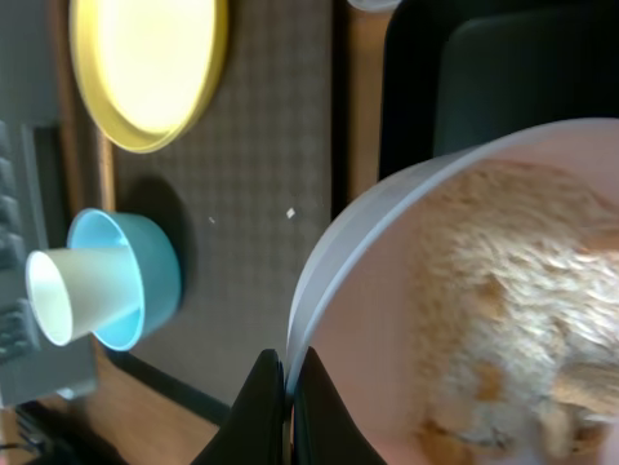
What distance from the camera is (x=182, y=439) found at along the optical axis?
15.43 inches

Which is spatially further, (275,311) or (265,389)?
(275,311)

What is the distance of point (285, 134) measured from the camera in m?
0.264

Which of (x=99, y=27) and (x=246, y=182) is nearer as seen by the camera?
(x=246, y=182)

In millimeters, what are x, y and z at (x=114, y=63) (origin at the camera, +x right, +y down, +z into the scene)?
(-170, -146, 350)

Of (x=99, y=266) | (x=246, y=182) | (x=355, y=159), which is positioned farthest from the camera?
(x=99, y=266)

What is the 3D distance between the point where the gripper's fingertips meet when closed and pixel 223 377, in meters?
0.266

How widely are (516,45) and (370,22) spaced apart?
7.5cm

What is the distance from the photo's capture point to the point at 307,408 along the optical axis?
0.069 m

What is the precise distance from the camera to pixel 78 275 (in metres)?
0.304

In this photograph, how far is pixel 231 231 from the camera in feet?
1.006

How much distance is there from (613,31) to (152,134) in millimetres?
297

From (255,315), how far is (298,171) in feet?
0.369

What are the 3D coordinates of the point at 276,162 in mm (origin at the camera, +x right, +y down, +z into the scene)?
(-22, -46, 272)

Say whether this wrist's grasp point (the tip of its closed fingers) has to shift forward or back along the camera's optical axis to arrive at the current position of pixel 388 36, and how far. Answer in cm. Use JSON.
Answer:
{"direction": "forward", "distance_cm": 8.1}

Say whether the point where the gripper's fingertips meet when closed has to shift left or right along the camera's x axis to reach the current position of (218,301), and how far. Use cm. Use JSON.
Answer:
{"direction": "left", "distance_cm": 6.5}

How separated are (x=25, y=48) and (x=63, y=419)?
48.1cm

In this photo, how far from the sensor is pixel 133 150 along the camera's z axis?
0.332 metres

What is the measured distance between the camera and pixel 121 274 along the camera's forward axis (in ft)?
1.093

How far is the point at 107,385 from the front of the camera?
0.469 m

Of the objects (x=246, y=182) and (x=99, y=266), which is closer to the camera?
(x=246, y=182)

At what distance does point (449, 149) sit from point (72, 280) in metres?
0.272

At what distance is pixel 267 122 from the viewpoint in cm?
27.1

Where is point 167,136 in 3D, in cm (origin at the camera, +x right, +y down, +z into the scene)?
(-10.9, -7.4, 31.3)

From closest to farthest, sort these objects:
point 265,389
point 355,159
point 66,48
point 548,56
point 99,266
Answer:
point 265,389, point 548,56, point 355,159, point 99,266, point 66,48

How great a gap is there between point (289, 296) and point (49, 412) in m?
0.533

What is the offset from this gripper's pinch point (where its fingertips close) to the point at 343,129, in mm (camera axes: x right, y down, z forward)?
(26, -93, 147)
